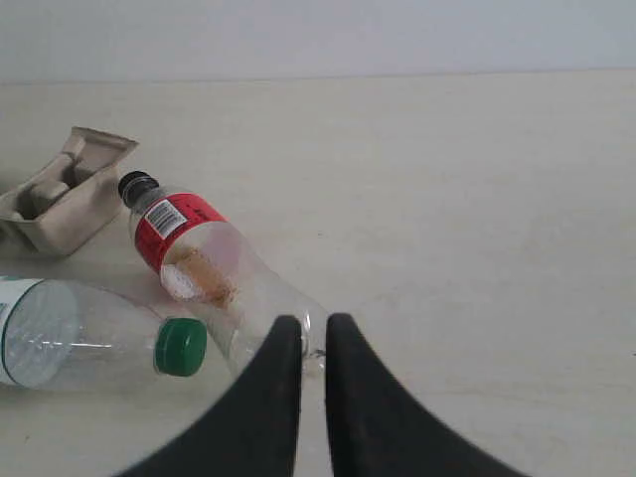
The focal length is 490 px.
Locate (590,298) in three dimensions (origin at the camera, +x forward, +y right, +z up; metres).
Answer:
(0.332, 0.184, -0.054)

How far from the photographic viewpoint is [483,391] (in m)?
0.285

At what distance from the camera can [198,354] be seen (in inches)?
11.18

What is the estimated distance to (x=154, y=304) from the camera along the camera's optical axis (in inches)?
13.96

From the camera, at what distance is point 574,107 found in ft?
1.772

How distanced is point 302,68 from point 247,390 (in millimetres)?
610

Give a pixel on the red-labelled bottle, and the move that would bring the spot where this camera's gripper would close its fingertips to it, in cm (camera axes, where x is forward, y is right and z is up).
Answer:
[199,253], offset (19.8, -7.6, 0.9)

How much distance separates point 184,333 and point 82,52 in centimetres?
54.6

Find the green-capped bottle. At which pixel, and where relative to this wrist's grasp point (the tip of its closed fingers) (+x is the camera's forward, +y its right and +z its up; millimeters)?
(60, 333), offset (163, -146, -34)

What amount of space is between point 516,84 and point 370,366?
58.6cm

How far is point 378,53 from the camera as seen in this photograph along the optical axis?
625 millimetres

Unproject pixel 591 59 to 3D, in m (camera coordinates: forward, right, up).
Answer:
(0.602, 0.335, 0.194)

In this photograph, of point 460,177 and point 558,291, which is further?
point 460,177

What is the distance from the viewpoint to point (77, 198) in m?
0.393

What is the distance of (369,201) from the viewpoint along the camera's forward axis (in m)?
0.433

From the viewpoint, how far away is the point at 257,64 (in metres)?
0.652

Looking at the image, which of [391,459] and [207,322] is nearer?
[391,459]

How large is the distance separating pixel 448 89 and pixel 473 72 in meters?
0.057

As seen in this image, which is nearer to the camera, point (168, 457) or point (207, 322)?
point (168, 457)
